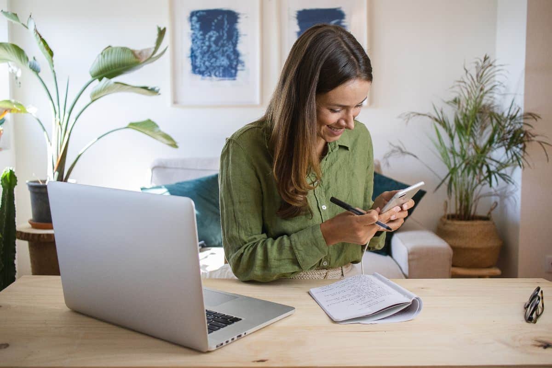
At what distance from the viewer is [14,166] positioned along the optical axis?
3467 millimetres

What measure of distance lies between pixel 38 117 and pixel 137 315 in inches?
111

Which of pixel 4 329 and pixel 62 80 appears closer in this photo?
pixel 4 329

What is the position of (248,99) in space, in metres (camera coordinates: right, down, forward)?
(-0.18, -0.53, 3.49)

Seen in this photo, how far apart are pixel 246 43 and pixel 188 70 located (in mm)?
396

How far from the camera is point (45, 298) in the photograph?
1266 millimetres

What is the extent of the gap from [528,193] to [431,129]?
70 cm

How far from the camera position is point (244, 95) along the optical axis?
11.4ft

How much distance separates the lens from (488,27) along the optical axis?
3.46 meters

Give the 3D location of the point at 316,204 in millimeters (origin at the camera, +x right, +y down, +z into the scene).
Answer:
(113, 56, 1556)

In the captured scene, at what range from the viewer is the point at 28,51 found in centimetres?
346

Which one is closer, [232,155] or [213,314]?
[213,314]

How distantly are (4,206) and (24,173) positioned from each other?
112cm

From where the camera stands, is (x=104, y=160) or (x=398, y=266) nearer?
(x=398, y=266)

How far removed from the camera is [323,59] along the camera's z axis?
138 cm

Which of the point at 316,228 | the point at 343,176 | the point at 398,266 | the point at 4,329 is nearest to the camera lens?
the point at 4,329

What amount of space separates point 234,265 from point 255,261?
0.07m

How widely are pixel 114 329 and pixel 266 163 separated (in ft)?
1.99

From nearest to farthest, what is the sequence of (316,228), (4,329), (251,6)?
(4,329), (316,228), (251,6)

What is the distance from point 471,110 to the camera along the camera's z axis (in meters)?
3.21

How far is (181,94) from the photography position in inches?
137

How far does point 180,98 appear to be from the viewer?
349 centimetres

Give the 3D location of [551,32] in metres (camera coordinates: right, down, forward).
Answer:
(1.54, -0.85, 3.10)
